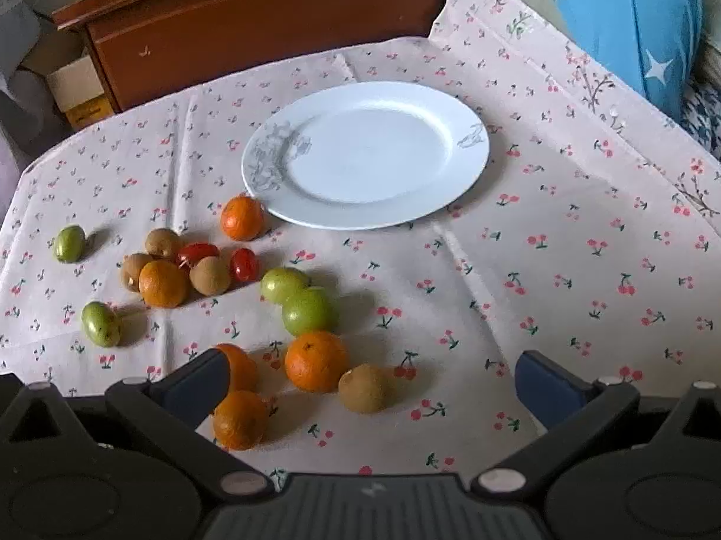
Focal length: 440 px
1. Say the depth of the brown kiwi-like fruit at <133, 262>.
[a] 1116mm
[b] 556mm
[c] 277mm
[c]
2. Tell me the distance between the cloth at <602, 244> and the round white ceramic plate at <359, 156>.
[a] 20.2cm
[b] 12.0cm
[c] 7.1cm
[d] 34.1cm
[a]
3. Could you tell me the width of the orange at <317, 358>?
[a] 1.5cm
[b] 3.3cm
[b]
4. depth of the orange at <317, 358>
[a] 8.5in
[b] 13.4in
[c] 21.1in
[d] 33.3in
[a]
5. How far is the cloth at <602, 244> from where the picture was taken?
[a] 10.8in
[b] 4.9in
[a]
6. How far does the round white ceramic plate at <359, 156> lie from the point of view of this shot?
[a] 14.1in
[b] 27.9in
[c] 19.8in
[a]
